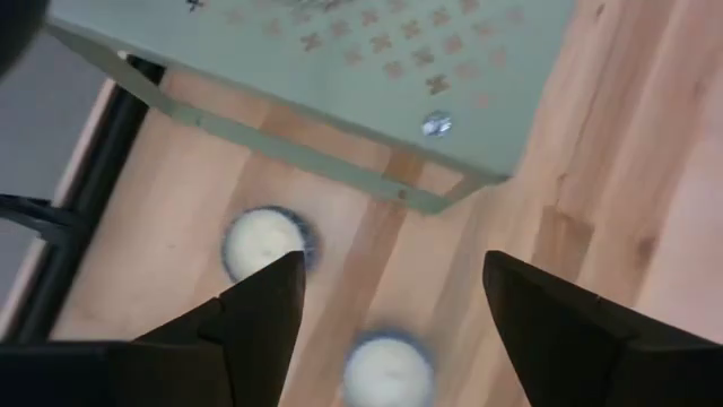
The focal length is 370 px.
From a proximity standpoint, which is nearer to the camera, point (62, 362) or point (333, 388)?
point (62, 362)

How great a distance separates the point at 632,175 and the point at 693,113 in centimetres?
7.1

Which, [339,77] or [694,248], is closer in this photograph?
[339,77]

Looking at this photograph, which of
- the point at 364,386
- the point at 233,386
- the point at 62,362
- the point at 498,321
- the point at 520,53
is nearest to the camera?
the point at 62,362

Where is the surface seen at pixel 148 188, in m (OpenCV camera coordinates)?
(-0.188, -0.016, 0.315)

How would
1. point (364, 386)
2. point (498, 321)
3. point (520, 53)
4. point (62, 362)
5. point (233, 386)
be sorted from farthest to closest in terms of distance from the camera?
point (364, 386), point (520, 53), point (498, 321), point (233, 386), point (62, 362)

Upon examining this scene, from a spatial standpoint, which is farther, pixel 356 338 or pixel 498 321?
pixel 356 338

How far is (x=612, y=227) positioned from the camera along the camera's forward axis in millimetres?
290

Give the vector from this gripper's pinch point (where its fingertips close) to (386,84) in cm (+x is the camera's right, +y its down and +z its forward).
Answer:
(0.0, -7.4, 5.5)

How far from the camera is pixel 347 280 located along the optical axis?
306 mm

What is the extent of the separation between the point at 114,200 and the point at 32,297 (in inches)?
3.87

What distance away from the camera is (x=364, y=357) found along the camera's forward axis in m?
0.267

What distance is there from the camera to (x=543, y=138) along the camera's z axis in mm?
298

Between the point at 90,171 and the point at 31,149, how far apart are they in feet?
0.179

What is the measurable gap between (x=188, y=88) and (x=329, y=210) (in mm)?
164

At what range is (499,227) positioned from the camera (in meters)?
0.308

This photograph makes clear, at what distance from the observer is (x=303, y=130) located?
31.7cm

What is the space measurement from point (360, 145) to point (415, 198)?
66 millimetres

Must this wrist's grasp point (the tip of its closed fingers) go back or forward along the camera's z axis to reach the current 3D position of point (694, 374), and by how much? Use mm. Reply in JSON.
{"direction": "back", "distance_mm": 64}

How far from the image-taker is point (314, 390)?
29.2cm

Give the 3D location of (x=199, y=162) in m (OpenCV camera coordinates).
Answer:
(-0.145, -0.039, 0.319)

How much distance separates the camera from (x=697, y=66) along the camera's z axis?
0.294 metres

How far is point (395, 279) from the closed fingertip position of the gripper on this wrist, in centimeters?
20.0

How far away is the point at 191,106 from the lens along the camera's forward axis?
0.311 meters

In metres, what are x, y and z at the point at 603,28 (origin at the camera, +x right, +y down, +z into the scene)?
(0.202, -0.150, 0.305)

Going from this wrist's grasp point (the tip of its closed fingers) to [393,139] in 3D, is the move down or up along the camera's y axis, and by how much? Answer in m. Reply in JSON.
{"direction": "up", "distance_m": 0.049}

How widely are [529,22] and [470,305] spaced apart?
22.0 centimetres
